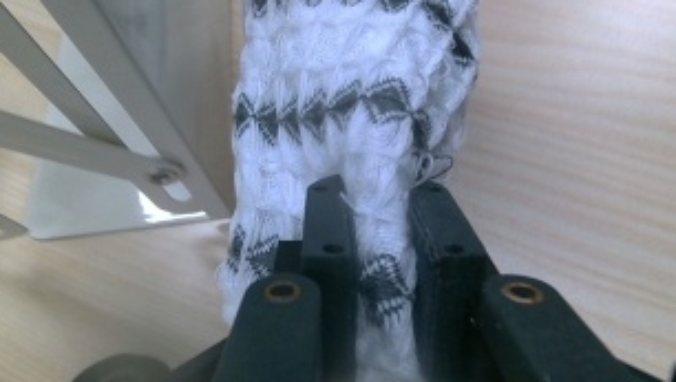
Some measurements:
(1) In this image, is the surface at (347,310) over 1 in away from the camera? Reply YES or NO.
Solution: YES
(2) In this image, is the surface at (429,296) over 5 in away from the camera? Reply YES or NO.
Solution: NO
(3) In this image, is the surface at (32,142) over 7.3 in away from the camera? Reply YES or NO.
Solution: NO
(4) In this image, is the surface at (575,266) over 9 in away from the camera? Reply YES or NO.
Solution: NO
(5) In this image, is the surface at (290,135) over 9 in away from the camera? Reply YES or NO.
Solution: NO
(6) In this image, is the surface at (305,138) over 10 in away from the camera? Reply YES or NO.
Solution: NO
